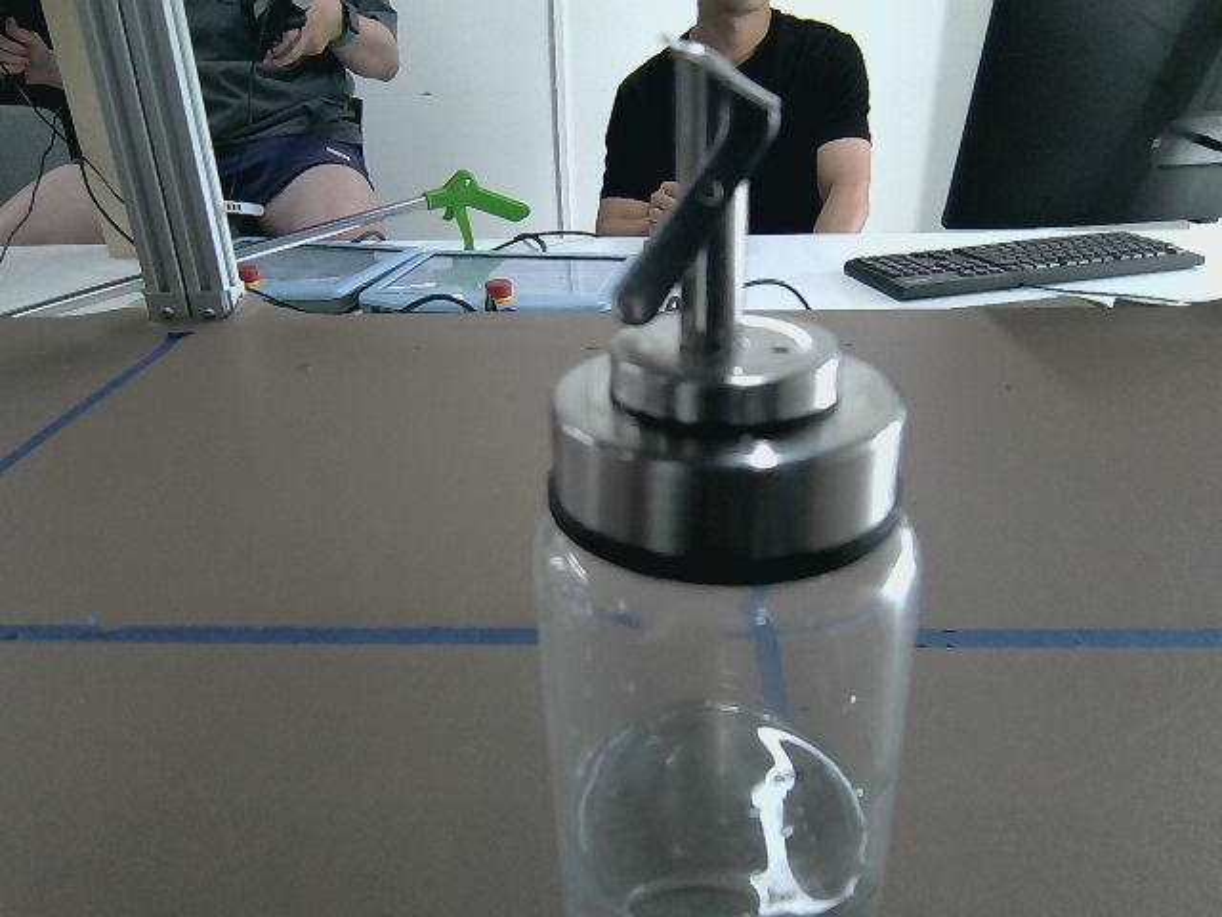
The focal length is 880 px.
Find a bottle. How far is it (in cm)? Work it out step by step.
Pixel: (728, 572)
Edges: (550, 479), (896, 479)
Span in the image = 896 - 550 = 346 px
True span ≈ 4.7 cm
Depth = focal length · true span / span in the image = 880 · 4.7 / 346 = 12.0 cm
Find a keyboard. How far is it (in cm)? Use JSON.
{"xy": [1093, 256], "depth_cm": 111.5}
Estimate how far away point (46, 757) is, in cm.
28.7
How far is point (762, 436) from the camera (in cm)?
11.2
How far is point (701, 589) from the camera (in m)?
0.113
